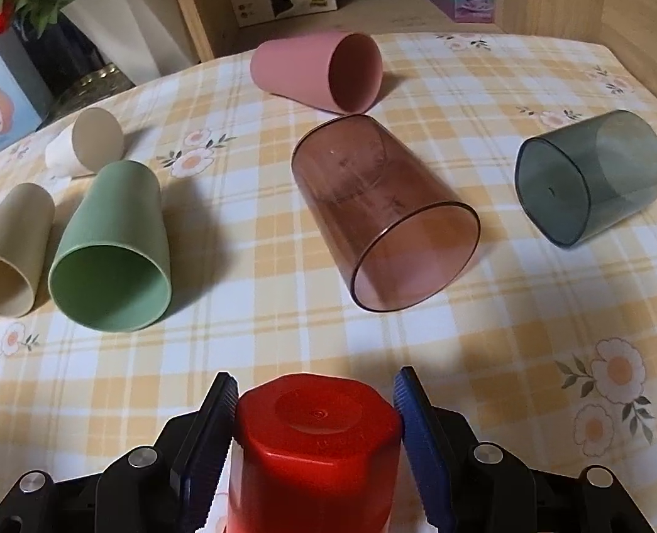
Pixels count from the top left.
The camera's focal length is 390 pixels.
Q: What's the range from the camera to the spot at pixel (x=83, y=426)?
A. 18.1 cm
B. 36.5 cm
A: A
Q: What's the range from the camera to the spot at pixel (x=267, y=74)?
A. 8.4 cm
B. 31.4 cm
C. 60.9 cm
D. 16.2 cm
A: B
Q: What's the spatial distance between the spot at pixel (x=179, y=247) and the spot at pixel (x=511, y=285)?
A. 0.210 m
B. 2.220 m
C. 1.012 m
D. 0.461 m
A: A
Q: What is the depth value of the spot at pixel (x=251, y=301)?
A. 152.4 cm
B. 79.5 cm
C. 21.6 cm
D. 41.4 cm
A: C
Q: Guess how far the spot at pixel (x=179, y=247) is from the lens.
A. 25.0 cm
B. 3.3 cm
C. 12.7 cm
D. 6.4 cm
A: A
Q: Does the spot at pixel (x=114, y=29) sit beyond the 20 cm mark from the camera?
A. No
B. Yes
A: B
